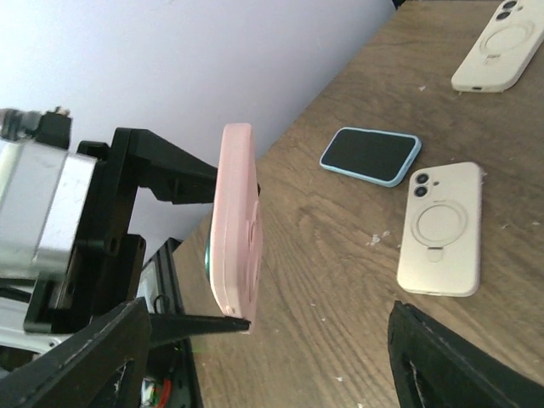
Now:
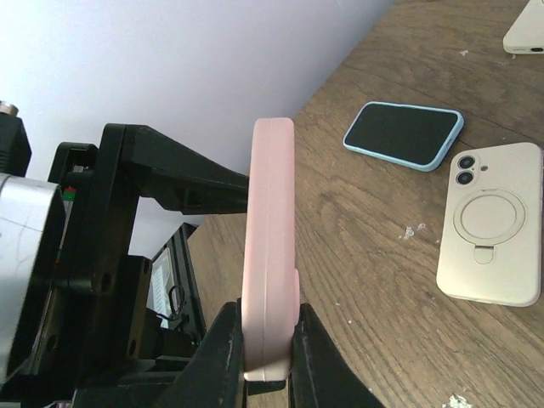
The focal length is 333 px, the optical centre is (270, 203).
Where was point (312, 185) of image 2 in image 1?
[292, 200]
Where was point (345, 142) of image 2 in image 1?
[321, 162]
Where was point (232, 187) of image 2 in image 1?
moved
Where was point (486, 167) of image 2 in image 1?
[437, 182]
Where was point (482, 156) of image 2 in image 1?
[434, 173]
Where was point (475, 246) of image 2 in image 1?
[428, 248]
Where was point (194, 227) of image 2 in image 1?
[179, 242]
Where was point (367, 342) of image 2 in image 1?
[338, 336]
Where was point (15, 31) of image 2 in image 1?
[24, 53]
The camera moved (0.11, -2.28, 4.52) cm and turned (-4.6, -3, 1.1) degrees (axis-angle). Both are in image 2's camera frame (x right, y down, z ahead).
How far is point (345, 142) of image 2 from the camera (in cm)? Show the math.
In image 1: (321, 162)
Lens distortion: small
Corrected for the turn = (321, 162) rotated by (4.6, 3, -1.1) degrees = (339, 133)
Parallax in y = 133 - 142 = -9 px, too small to triangulate
Depth: about 47.7 cm
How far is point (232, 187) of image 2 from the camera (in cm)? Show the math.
In image 1: it moved, so can't triangulate
Depth: about 14.9 cm
